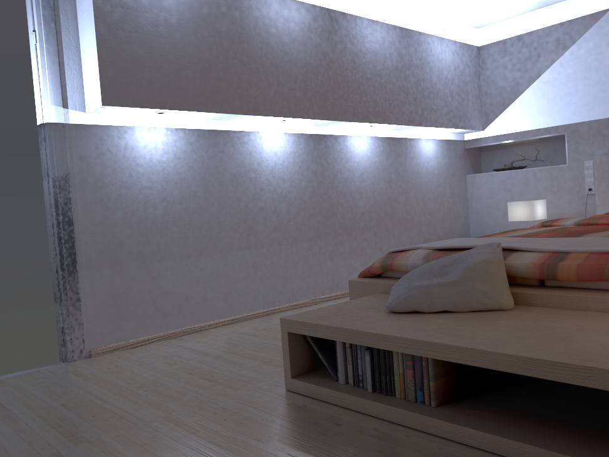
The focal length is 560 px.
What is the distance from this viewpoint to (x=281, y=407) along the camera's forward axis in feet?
6.96

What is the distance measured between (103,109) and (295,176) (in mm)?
1532

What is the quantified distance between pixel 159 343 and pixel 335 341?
1548mm

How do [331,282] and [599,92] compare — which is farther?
[599,92]

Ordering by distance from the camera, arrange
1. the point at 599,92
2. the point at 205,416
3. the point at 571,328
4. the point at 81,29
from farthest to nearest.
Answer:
1. the point at 599,92
2. the point at 81,29
3. the point at 205,416
4. the point at 571,328

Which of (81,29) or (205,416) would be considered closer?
(205,416)

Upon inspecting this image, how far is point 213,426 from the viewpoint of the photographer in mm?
1986

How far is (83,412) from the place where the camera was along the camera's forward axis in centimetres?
223

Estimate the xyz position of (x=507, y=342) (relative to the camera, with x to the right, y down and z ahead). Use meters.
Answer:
(0.61, 0.34, 1.67)

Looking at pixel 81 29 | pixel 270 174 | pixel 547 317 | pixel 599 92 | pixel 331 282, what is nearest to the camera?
pixel 547 317

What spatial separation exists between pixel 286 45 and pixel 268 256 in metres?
1.48

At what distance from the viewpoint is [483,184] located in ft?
18.4

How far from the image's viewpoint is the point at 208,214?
3649mm

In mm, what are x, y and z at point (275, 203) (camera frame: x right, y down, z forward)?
(-213, -179, 4025)

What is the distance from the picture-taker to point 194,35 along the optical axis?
335 centimetres

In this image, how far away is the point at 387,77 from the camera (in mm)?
4553

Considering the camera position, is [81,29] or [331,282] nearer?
[81,29]

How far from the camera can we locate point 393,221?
4.92 m

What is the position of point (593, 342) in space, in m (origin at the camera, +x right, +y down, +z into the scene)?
(0.84, 0.33, 1.60)

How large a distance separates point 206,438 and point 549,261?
4.81 ft

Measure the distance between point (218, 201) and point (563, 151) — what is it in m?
3.47

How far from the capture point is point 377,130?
4.80 meters

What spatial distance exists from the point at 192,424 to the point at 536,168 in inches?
168
